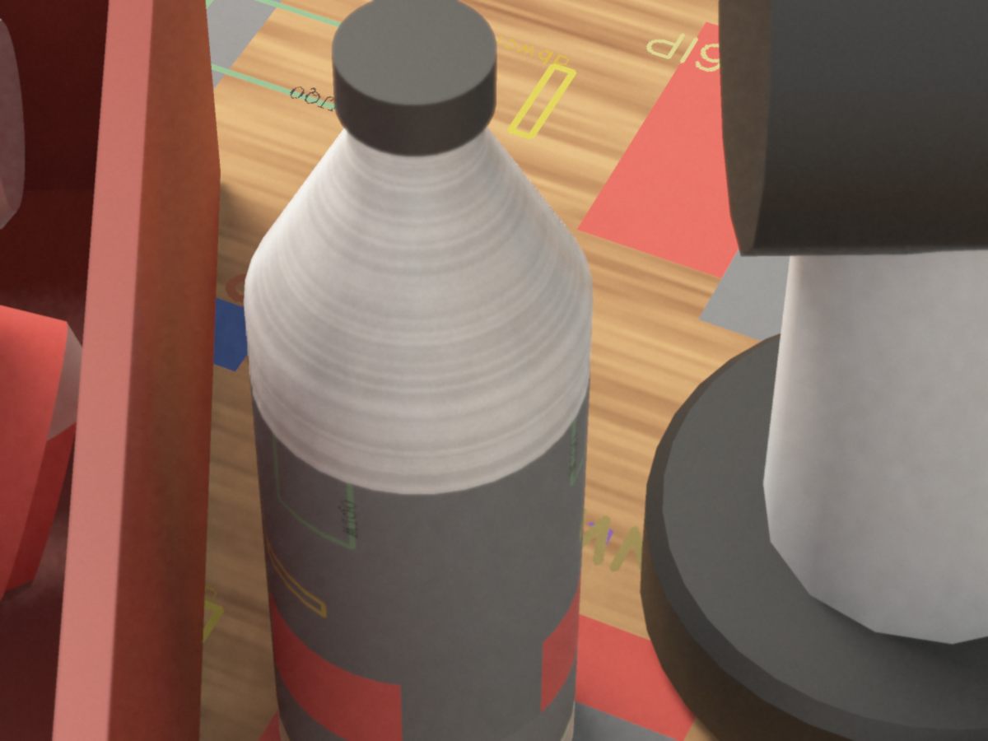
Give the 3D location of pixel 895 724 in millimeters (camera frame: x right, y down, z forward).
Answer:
(89, 78, 658)

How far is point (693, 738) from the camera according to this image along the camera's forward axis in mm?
697

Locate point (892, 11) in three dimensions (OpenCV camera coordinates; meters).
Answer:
(0.071, -0.064, 0.529)

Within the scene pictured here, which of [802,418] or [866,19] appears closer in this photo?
[866,19]

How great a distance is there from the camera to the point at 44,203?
31.64 inches

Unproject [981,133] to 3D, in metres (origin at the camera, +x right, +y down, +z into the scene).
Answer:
(0.088, -0.043, 0.539)

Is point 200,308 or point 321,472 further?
point 200,308

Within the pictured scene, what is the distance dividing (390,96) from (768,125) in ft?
0.224

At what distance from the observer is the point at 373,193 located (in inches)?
21.67

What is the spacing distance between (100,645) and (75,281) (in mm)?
295

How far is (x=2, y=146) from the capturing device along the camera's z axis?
68.9 centimetres

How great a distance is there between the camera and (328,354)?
0.565 m

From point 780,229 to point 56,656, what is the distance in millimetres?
234

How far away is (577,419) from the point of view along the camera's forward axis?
59.6cm

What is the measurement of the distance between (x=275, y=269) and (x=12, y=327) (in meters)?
0.101

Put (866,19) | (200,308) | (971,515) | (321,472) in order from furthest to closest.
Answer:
(200,308) → (971,515) → (321,472) → (866,19)

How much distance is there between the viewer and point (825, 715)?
662 mm

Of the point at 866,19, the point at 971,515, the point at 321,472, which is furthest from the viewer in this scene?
the point at 971,515

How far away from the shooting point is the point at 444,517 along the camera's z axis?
23.12 inches

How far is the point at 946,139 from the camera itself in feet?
1.769

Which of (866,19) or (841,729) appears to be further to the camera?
(841,729)

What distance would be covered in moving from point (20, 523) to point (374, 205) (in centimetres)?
13.4

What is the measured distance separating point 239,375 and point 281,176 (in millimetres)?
73
